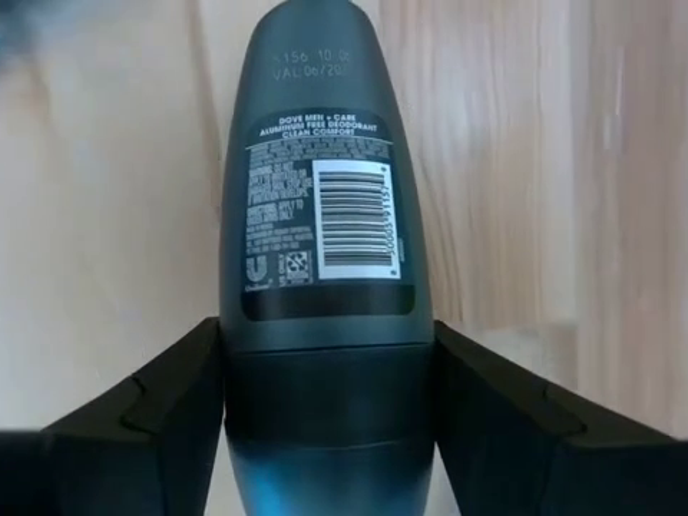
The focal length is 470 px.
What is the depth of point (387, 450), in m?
0.081
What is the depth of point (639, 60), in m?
0.110
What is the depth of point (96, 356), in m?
0.135
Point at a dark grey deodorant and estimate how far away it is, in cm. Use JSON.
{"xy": [321, 258], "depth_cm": 8.3}
